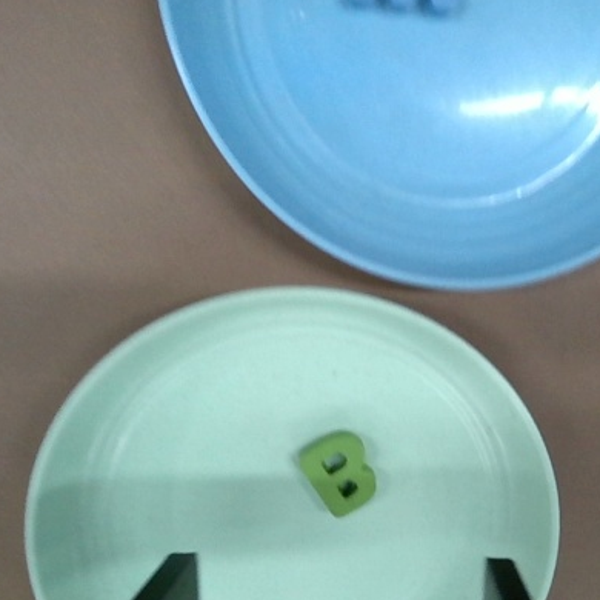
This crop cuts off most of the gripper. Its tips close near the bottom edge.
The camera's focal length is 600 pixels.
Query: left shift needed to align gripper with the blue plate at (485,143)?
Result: No
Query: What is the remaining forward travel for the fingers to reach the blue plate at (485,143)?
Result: ~60mm
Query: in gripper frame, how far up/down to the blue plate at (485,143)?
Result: Up: 138mm
